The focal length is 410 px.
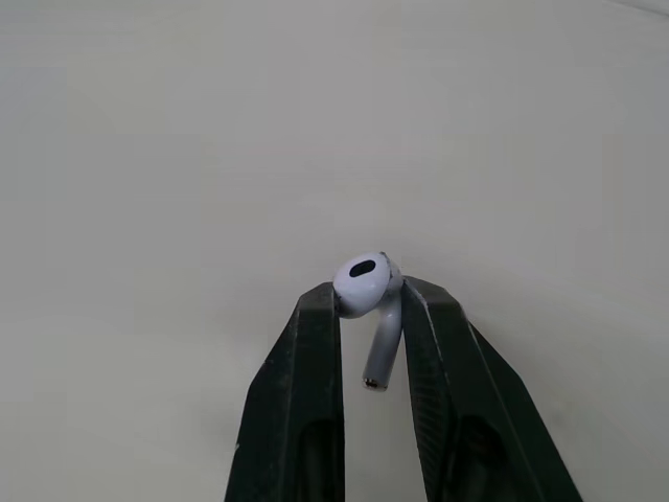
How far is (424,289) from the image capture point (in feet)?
0.282

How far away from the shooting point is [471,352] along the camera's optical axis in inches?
2.63

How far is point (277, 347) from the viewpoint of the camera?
7.1 centimetres

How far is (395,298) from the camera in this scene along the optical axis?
0.095m

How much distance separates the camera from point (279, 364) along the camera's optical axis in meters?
0.069

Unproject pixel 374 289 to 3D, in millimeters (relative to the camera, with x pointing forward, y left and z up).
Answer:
(90, -8, -9)

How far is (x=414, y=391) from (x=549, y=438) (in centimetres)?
2.5

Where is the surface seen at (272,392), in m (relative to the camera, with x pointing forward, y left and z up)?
(0.065, 0.010, -0.023)

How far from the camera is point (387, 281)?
91mm

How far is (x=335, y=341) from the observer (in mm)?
70

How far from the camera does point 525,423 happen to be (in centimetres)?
6.0

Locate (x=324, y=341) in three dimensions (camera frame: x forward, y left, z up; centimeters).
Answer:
(7.0, 0.2, -1.6)

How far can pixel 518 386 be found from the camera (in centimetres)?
6.4
